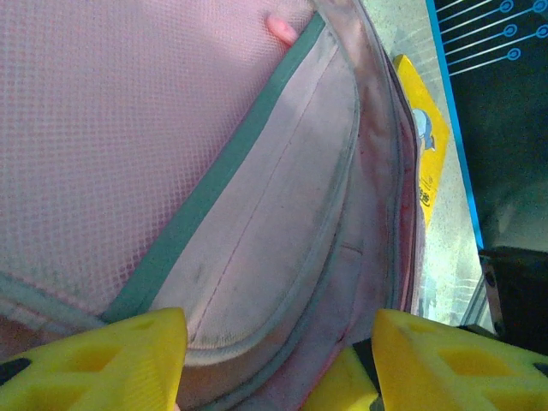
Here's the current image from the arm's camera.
The 3D distance between the point at (289, 86) and the point at (506, 254) comes to 130 millimeters.
The camera is separated from the point at (506, 254) by 118 millimeters.
Looking at the point at (289, 86) and the point at (487, 260), the camera sits closer to the point at (487, 260).
The point at (145, 340) is at a depth of 71 millimeters.
The depth of the point at (286, 67) is 188 millimeters.
